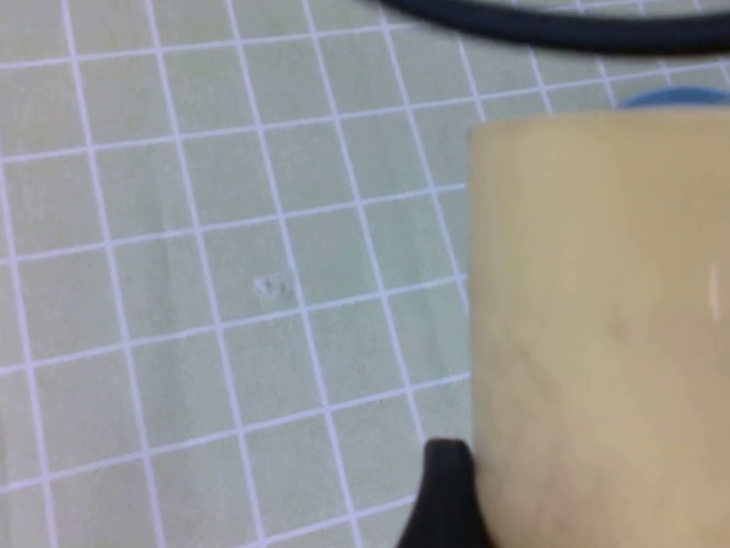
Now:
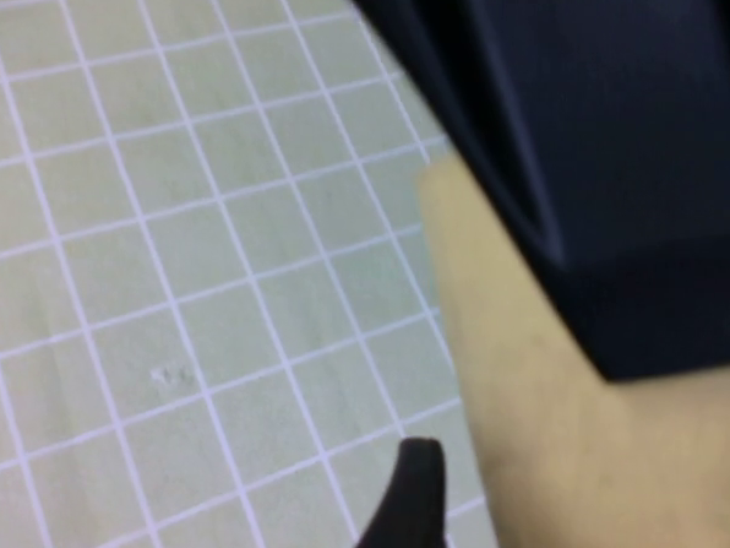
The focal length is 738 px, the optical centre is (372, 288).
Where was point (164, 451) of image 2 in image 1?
[259, 359]
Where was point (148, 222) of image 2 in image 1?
[266, 132]
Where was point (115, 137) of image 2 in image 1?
[243, 42]
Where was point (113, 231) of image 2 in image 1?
[231, 136]
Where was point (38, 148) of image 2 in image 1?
[168, 43]
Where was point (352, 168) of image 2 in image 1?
[470, 104]
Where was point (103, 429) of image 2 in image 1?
[205, 328]
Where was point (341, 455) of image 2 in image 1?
[425, 391]
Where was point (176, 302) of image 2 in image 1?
[285, 216]
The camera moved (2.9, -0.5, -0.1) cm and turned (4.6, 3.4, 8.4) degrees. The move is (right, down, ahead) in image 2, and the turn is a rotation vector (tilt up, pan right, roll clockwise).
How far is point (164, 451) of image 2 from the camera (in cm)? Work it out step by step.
Match in image 1: (259, 359)
Lens distortion: small
Corrected for the turn = (259, 359) rotated by (-4.6, -3.4, -8.4) degrees = (229, 440)
Shift in x = 229 − 164 = 65 px
Pixels from centre = 229 − 372 = -143 px
Depth = (focal length × move right − pixels from centre × move ahead) / shift = (738 × 2.9 − (-143) × (-0.1)) / 65 = (2140.2 − 14.3) / 65 = 2125.9 / 65 = 32.7 cm
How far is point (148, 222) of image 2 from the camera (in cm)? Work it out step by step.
Match in image 1: (266, 132)
Lens distortion: small
Corrected for the turn = (266, 132) rotated by (-4.6, -3.4, -8.4) degrees = (205, 212)
Shift in x = 205 − 148 = 57 px
Pixels from centre = 205 − 372 = -167 px
Depth = (focal length × move right − pixels from centre × move ahead) / shift = (738 × 2.9 − (-167) × (-0.1)) / 57 = (2140.2 − 16.7) / 57 = 2123.5 / 57 = 37.3 cm
